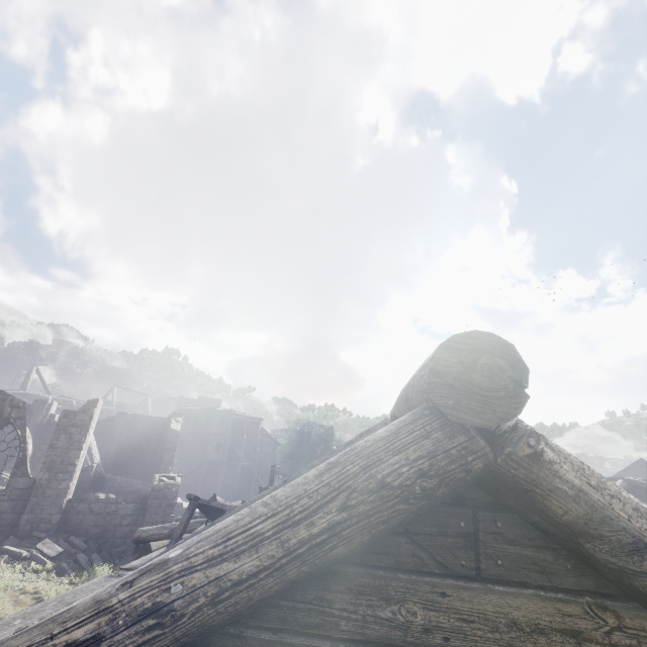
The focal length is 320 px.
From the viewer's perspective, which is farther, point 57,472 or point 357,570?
point 57,472

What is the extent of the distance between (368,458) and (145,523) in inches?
743

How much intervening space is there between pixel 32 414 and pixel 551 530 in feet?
114

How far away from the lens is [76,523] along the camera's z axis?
14734mm

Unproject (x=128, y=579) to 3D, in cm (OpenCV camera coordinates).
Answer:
(-95, 125, 158)

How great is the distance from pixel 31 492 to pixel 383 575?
19.2 m

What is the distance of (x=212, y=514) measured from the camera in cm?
744

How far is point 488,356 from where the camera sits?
149cm

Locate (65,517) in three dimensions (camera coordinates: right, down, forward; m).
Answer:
(-11.69, 8.76, 14.64)

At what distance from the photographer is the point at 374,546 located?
5.15ft

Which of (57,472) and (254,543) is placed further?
(57,472)

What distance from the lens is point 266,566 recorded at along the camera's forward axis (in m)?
1.42

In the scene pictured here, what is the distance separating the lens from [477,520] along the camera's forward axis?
157cm

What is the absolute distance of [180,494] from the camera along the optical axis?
35125 mm

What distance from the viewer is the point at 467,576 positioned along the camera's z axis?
1.50 metres

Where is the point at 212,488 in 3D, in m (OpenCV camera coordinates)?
(-12.85, 19.19, 37.56)

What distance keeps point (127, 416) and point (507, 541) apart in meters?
38.3

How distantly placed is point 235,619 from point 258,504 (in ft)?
1.53

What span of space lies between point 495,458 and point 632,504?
0.60 meters

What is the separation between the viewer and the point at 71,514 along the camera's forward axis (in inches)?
581
